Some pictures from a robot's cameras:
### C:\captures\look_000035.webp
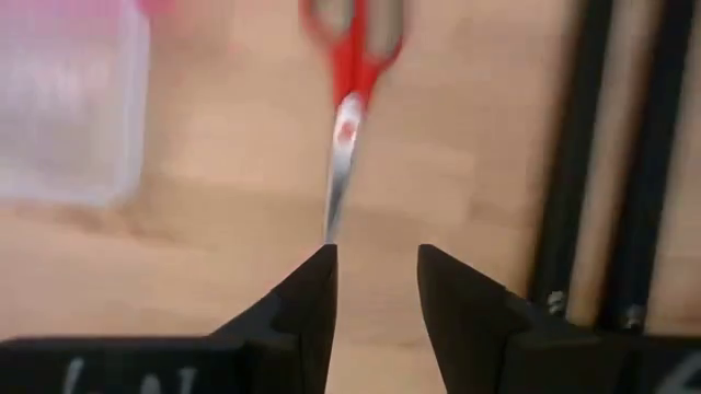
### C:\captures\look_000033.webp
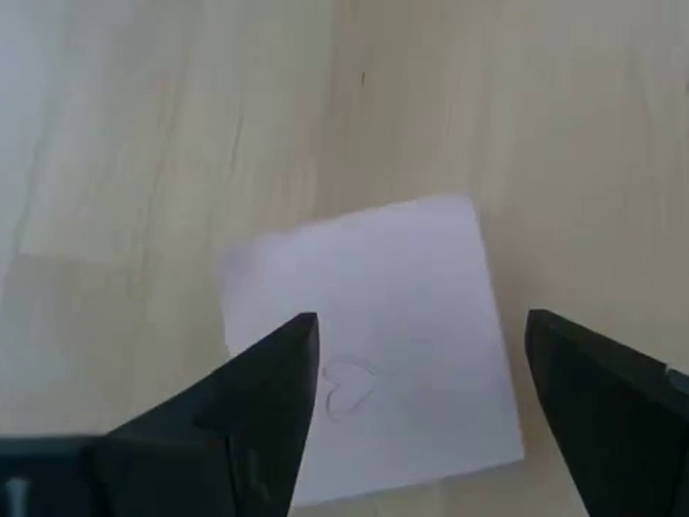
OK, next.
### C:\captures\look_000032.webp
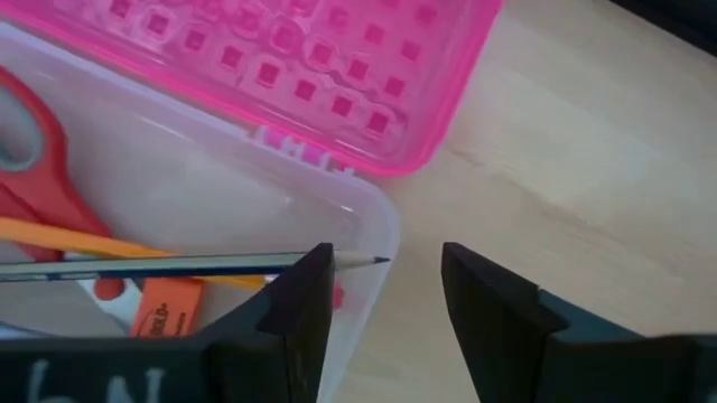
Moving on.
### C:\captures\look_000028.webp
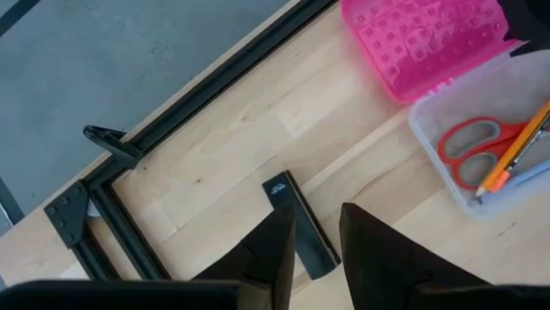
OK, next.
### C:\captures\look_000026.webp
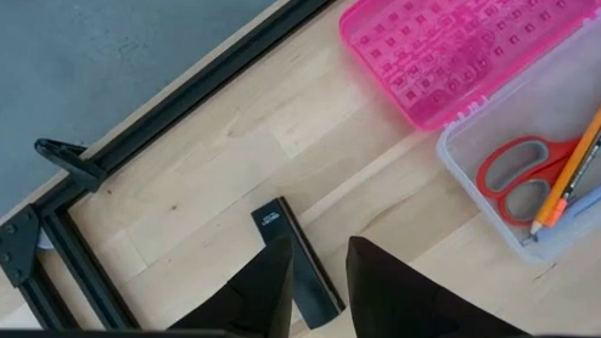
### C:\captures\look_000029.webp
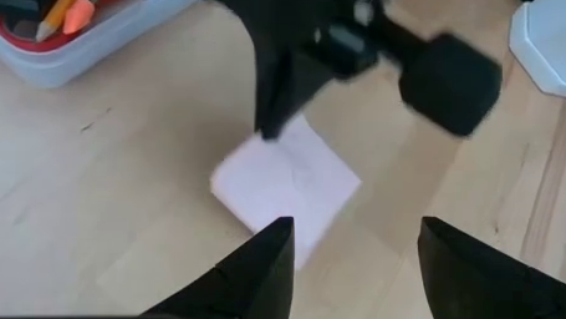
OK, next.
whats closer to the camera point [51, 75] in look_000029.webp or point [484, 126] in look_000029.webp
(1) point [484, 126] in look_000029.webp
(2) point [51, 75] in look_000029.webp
2
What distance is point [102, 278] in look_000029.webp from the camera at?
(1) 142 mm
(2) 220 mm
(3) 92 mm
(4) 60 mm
2
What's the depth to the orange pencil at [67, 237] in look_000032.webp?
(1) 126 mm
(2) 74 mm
1
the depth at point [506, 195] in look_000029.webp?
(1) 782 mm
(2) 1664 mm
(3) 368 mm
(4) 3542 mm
3
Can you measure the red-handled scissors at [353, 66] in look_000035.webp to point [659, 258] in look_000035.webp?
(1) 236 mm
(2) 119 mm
1
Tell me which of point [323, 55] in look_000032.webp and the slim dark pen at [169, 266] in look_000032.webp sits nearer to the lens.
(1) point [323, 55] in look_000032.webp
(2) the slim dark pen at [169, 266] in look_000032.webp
2
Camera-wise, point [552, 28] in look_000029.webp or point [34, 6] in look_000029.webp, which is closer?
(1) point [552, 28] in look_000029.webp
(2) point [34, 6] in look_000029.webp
2
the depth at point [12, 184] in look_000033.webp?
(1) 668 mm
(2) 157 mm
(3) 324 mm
2
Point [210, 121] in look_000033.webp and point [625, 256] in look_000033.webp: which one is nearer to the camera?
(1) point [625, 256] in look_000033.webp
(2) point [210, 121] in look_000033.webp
1
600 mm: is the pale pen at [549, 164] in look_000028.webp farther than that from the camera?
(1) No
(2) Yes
1
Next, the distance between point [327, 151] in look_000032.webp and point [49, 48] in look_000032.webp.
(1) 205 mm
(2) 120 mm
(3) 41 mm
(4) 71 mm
2
